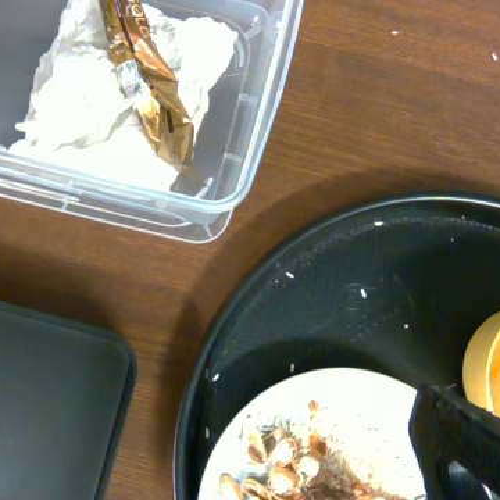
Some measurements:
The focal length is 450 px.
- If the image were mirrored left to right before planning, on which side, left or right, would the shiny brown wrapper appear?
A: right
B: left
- A
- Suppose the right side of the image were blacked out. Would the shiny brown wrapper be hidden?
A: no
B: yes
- A
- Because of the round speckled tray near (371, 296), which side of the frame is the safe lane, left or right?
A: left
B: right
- A
